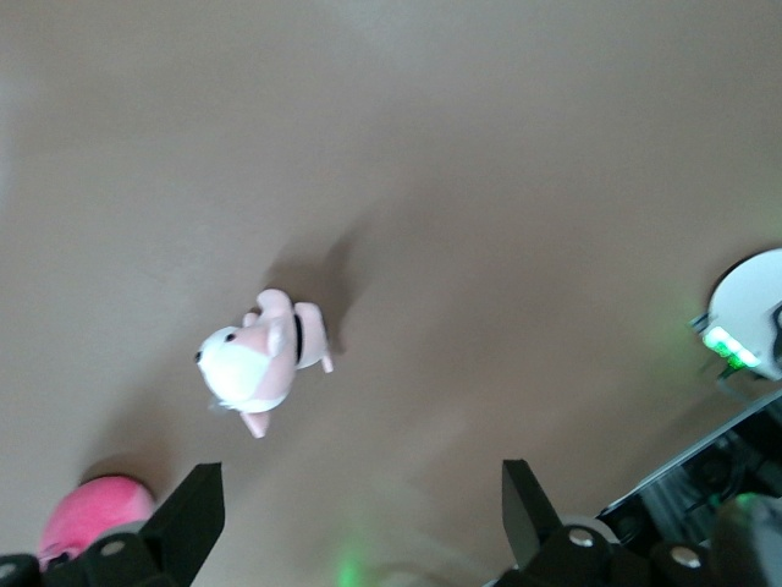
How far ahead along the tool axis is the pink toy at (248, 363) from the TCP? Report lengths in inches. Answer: 14.6 inches.
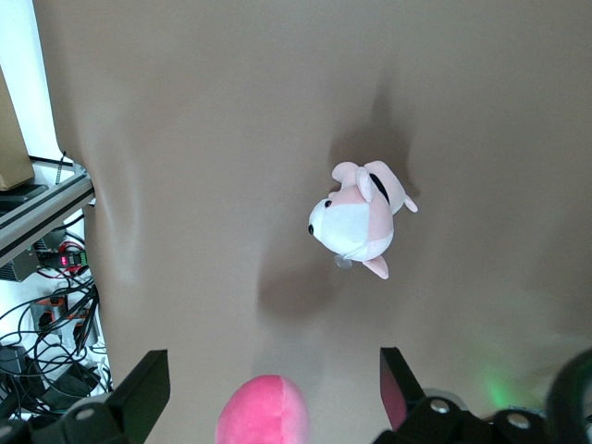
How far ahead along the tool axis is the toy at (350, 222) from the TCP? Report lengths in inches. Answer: 11.9 inches.
